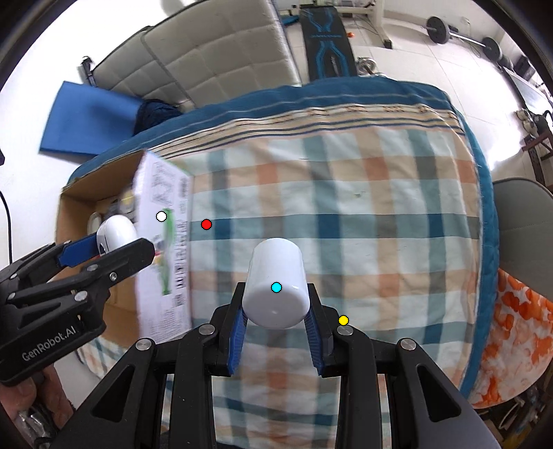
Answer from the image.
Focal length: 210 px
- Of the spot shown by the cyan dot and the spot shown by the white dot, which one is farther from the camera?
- The spot shown by the white dot
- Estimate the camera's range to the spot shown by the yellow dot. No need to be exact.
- About 0.24 m
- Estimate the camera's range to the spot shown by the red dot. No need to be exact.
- About 0.30 m
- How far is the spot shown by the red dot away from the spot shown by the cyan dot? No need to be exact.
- About 0.24 m
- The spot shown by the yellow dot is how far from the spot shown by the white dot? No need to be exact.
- About 0.26 m
